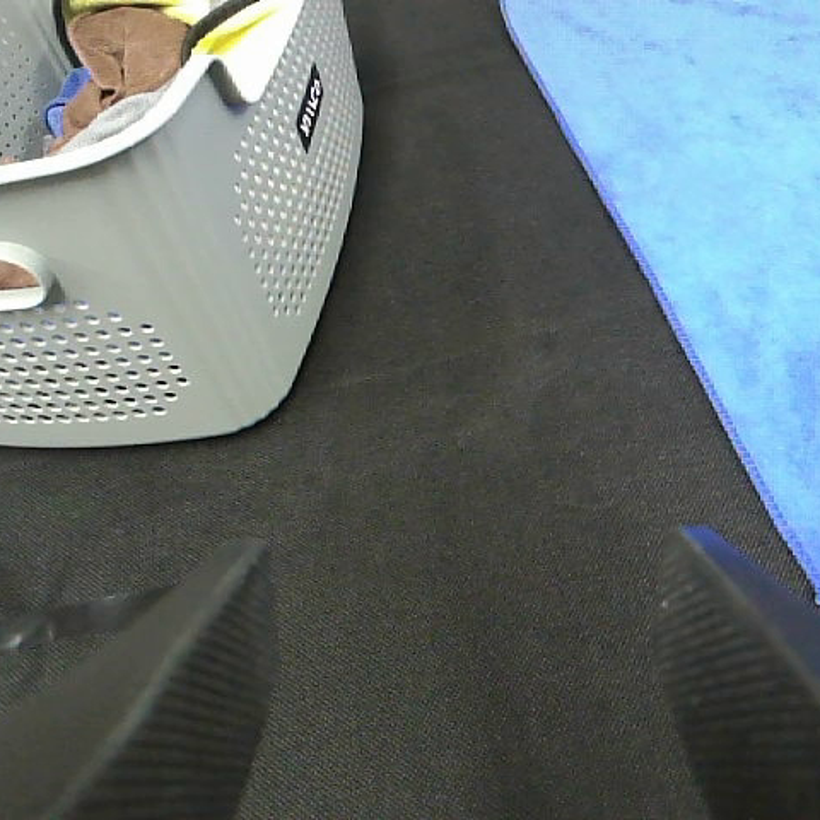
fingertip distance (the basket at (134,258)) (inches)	10.4
